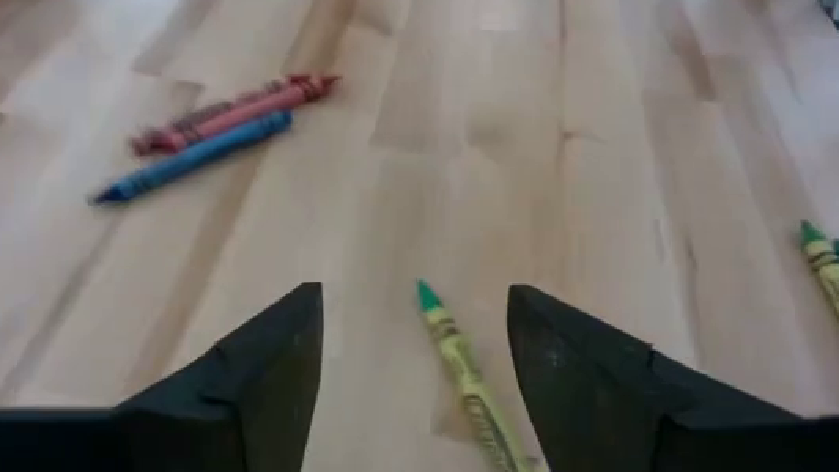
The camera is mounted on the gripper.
If this photo were mirrored left-to-right, would the blue crayon at (191, 158) then appear to the left of the green crayon at (469, 386)?
Answer: No
If a tool sweeps the blue crayon at (191, 158) rightward in the camera image, does the blue crayon at (191, 158) get closer to the green crayon at (469, 386)?
Answer: Yes
